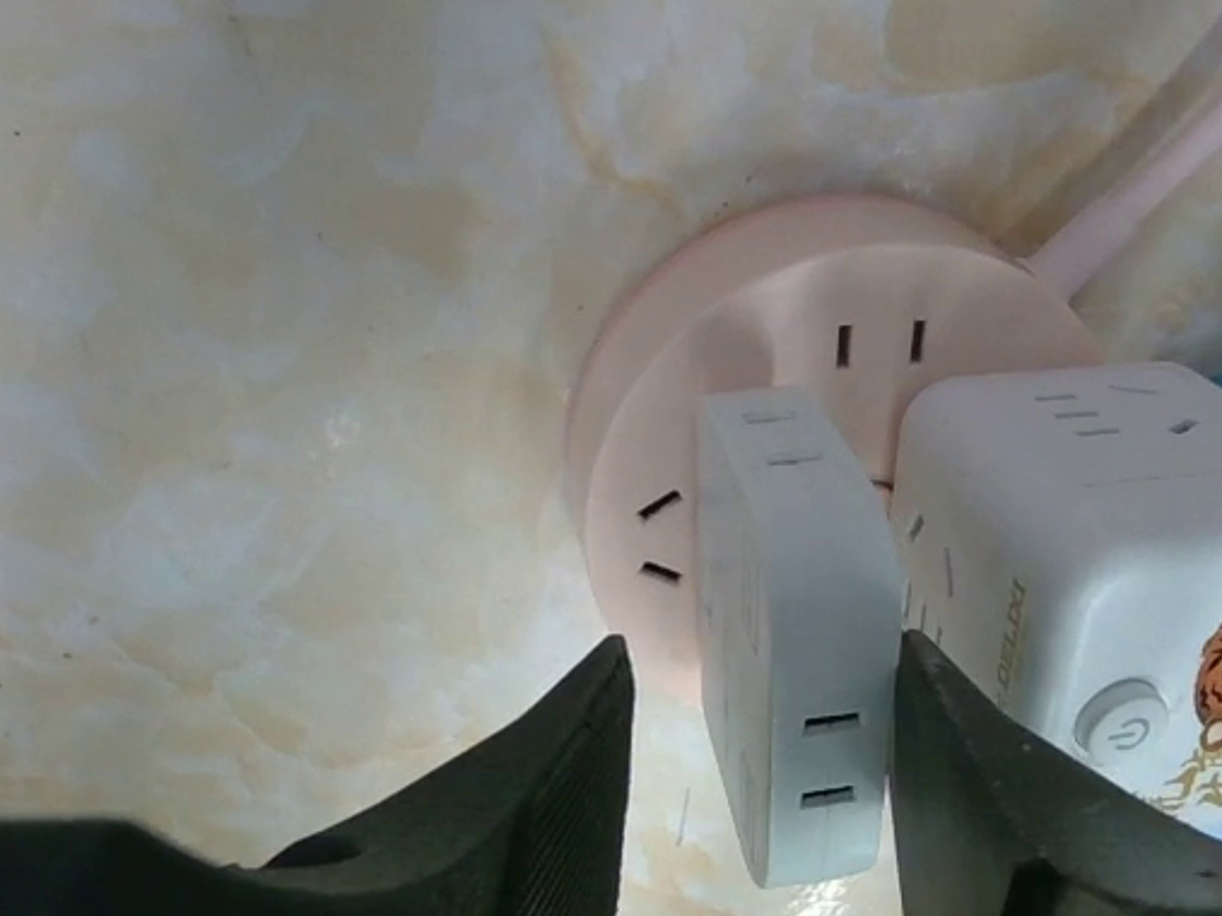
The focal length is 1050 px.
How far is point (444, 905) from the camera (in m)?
0.05
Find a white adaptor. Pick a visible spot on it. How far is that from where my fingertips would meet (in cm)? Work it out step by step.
Where the fingertips would meet: pixel (764, 656), depth ≈ 14.9 cm
White adaptor: pixel (801, 599), depth ≈ 12.3 cm
Forward = object depth − fingertip depth = 12.3 − 14.9 = -2.6 cm
Right of the fingertips ≈ 0.4 cm
Down from the fingertips ≈ -1.0 cm
Total distance = √(forward² + right² + down²) = √((-2.6)² + 0.4² + (-1.0)²) = 2.8 cm
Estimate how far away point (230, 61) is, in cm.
15.3
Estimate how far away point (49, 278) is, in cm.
16.2
